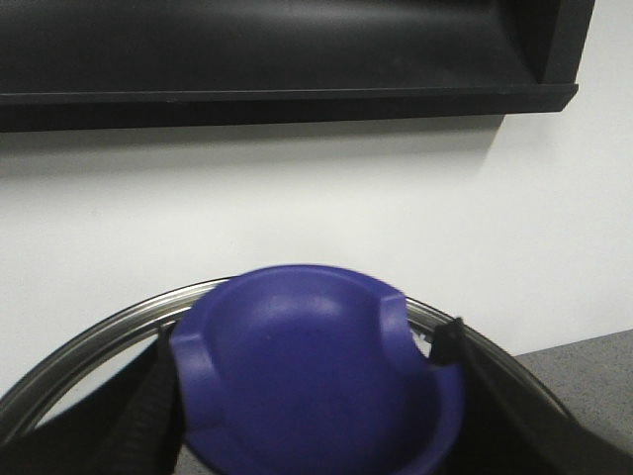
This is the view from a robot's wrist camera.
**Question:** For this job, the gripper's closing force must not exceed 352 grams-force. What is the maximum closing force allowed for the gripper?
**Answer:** 352 grams-force

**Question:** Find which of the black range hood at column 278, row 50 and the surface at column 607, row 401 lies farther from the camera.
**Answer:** the surface at column 607, row 401

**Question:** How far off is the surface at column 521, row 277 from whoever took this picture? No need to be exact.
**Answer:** 21 inches

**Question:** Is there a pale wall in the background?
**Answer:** Yes, there is.

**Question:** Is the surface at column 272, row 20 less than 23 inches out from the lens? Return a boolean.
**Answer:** true

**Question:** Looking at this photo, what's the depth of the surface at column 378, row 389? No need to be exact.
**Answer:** 4 inches

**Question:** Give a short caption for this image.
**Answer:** Purple-blue knob-like object beneath a black fixture

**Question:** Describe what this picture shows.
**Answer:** A rounded purple-blue object sits close to the camera in front of a curved metallic rim, with a white wall, a grey surface and a large black fixture behind it.

